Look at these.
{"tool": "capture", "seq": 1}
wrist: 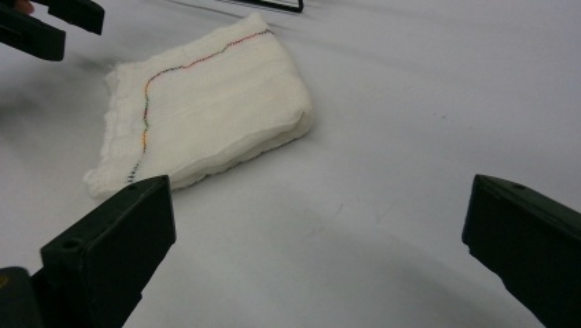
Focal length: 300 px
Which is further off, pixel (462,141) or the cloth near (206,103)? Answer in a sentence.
The cloth near (206,103) is farther.
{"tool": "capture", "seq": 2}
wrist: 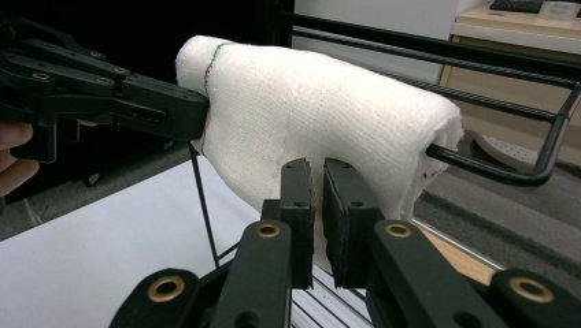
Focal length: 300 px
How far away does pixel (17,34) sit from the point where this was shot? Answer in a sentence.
It's 143 mm away.
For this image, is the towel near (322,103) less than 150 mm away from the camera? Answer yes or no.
yes
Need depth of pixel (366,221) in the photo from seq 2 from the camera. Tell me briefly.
73 mm, roughly.
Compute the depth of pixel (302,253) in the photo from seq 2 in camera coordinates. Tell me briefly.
Roughly 74 mm from the viewpoint.
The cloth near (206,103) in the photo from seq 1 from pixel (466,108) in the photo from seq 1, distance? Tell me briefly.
Straight line: 156 mm.
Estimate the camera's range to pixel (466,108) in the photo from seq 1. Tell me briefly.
About 169 mm from the camera.
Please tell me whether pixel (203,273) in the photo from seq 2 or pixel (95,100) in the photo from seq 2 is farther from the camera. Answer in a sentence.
The farther one is pixel (203,273) in the photo from seq 2.
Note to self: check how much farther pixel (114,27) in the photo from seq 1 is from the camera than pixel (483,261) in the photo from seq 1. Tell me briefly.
Around 260 mm deeper.
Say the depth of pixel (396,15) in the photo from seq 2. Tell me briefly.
Somewhere near 1208 mm.
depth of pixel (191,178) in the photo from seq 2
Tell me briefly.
506 mm or so.
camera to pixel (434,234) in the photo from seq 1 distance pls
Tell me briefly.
130 mm or so.
